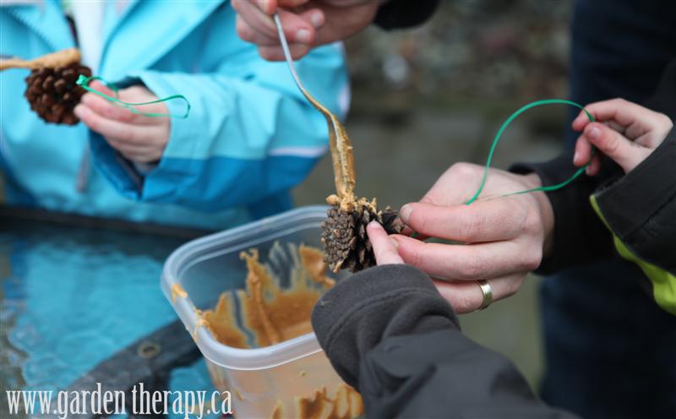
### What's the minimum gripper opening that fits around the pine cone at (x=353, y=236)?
~47 mm.

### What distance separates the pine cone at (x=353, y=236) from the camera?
~623 mm.

